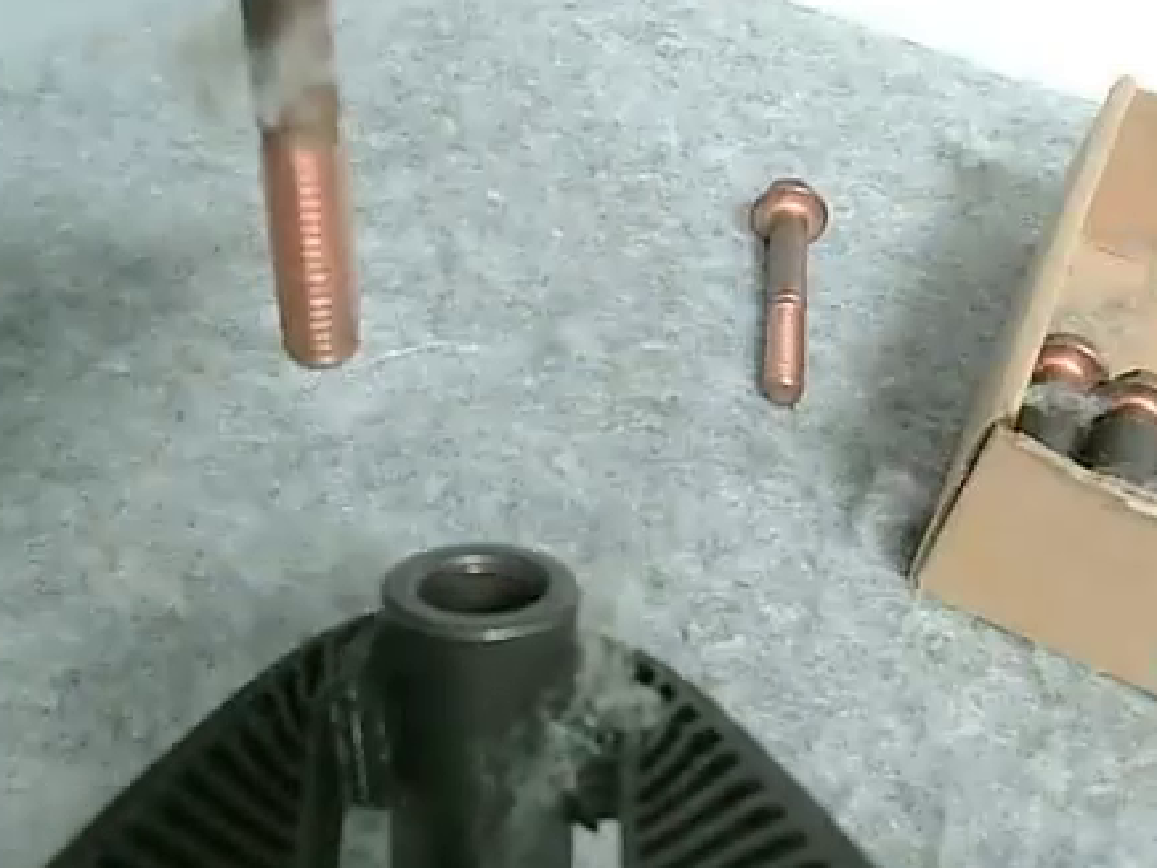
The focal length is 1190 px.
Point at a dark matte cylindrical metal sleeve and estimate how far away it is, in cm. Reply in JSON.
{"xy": [478, 747], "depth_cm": 10.4}
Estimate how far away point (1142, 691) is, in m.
0.234
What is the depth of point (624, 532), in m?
0.249
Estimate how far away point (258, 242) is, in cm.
30.5
